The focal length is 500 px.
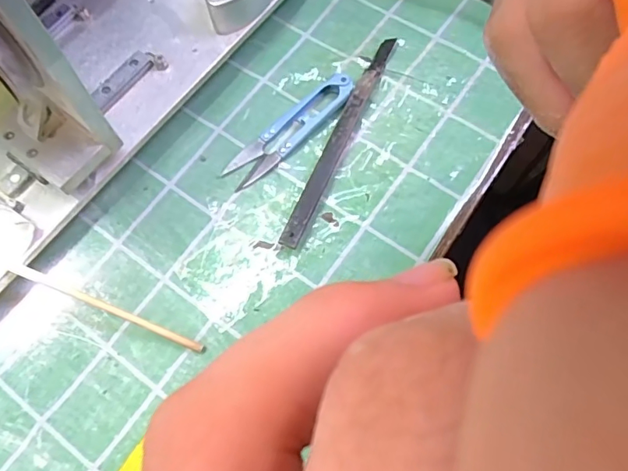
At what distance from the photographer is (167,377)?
27.4 cm

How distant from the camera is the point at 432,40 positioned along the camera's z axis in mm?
347

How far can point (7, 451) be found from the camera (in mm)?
262

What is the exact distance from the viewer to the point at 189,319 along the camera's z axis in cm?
28.4

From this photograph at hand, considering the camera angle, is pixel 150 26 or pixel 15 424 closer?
pixel 15 424

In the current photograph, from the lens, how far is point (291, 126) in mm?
327

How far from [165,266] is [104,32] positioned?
167 millimetres

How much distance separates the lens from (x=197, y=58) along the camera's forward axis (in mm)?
324

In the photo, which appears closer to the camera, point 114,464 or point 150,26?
point 114,464

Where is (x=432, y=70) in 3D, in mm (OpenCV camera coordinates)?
(80, -111, 338)

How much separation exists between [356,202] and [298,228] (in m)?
0.041

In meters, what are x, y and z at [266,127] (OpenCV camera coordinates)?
(-0.031, -0.070, 0.327)

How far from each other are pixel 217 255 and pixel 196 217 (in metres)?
0.029

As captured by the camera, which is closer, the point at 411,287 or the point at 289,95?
the point at 411,287

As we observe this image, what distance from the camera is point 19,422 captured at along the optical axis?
0.874 ft

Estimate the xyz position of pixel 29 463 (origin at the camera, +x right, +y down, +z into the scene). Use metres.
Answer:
(-0.148, 0.118, 0.260)

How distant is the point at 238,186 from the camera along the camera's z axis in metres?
0.313

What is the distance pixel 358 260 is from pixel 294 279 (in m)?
0.039

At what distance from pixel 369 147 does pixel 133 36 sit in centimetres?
17.3

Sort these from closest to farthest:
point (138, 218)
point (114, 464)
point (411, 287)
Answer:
point (411, 287) < point (114, 464) < point (138, 218)

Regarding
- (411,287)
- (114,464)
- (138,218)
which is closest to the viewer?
(411,287)

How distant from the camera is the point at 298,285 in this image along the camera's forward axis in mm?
288

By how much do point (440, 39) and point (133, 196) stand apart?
0.232 meters
